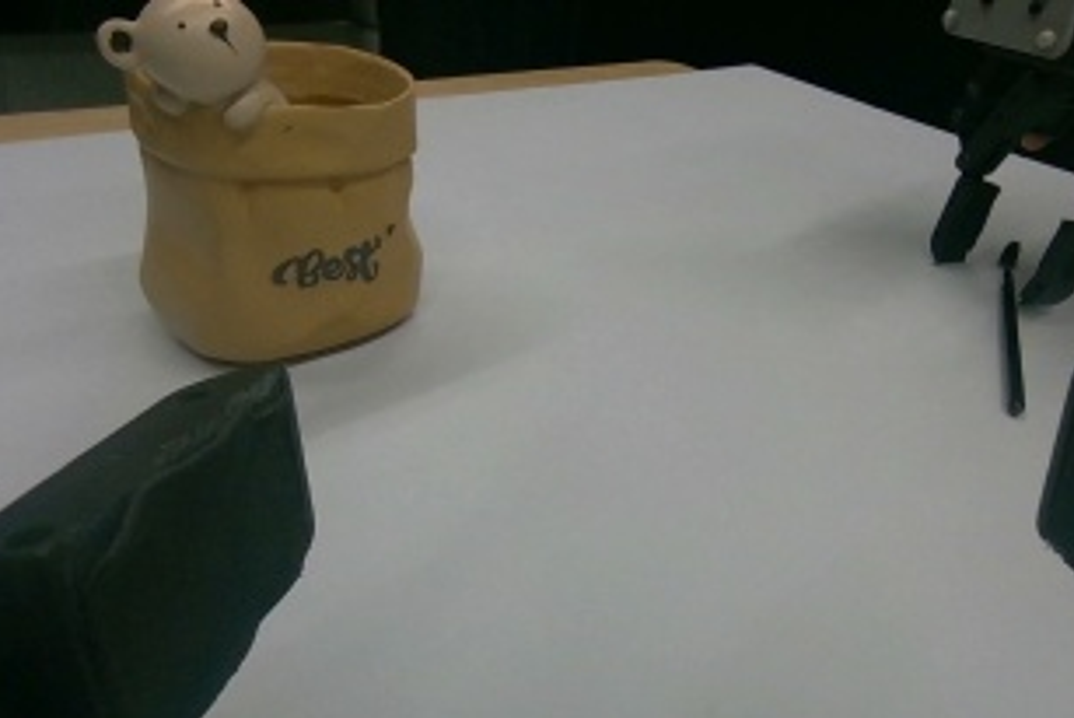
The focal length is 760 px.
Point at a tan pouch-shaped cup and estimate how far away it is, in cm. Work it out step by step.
Location: (281, 271)
Opposite edges: (147, 211), (412, 192)
Size in the image = √((412 − 147)² + (211 − 192)²) = 266 px
True size ≈ 7.3 cm
Depth = focal length × true size ÷ size in the image = 760 × 7.3 ÷ 266 = 20.9 cm
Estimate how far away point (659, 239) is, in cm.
35.3
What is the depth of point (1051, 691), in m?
0.177
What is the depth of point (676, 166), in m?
0.441
